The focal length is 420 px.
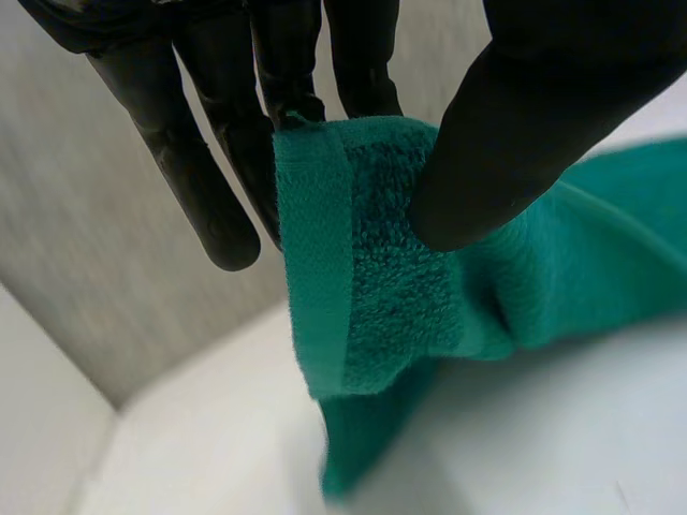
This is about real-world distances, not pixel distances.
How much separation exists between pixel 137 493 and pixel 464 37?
762 millimetres

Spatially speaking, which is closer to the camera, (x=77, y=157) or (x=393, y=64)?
(x=77, y=157)

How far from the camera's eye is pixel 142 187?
59.3 centimetres

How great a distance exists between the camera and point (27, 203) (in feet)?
1.828

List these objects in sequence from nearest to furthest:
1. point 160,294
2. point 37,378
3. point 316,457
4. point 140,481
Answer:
point 316,457, point 140,481, point 37,378, point 160,294

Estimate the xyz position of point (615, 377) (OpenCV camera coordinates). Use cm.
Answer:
(17.8, 7.6, 27.4)

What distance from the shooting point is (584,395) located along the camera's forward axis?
10.78 inches

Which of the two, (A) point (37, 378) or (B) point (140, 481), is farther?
(A) point (37, 378)

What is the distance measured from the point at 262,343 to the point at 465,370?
0.325 m

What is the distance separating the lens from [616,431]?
0.244 metres

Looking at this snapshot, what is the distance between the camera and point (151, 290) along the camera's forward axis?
0.628m

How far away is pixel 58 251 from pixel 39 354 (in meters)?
0.140

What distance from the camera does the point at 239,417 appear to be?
0.450 metres

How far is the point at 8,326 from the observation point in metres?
0.526

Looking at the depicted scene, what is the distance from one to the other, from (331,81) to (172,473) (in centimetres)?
55.2

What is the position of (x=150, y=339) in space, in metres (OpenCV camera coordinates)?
(-0.297, 0.121, 0.644)

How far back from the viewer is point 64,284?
0.592 meters

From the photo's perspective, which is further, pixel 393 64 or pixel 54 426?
pixel 393 64

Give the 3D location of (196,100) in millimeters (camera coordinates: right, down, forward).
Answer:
(-205, -223, 581)

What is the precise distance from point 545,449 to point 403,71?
57.9 cm

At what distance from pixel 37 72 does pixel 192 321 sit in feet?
1.272

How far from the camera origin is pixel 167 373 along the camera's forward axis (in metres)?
0.661

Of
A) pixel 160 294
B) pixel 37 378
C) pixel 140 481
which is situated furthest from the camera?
pixel 160 294
